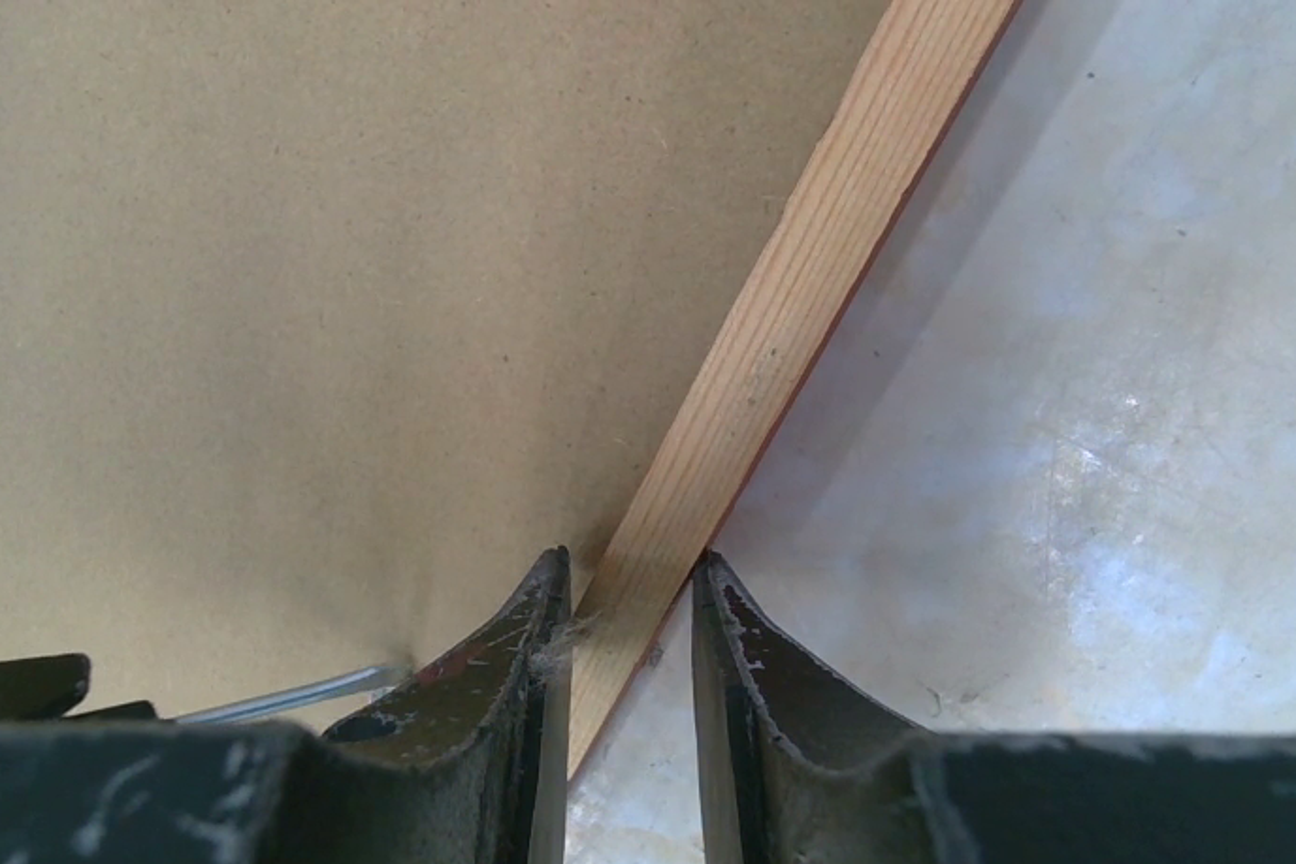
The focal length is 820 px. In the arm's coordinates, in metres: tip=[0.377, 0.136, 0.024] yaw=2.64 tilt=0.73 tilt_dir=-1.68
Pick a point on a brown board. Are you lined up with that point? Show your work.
Brown board: pixel (309, 255)
Going straight down, the gripper lands at: (640, 569)
Offset right in the picture ~ -0.067 m
Offset up in the picture ~ 0.056 m
Picture right, in the arm's axes = (cos(yaw), sin(yaw)) = (cos(2.64), sin(2.64)) = (-0.877, 0.481)
Picture up, in the arm's axes = (-sin(yaw), cos(yaw)) = (-0.481, -0.877)
Move = offset right * picture right + offset up * picture up = -0.067 * (-0.877, 0.481) + 0.056 * (-0.481, -0.877) = (0.032, -0.081) m
Goal = tip + move = (0.377, 0.136) + (0.032, -0.081) = (0.409, 0.055) m
Distance to move = sqrt(0.032**2 + (-0.081)**2) = 0.087 m
Lined up (within 0.02 m)? 0.087 >= 0.02, so no
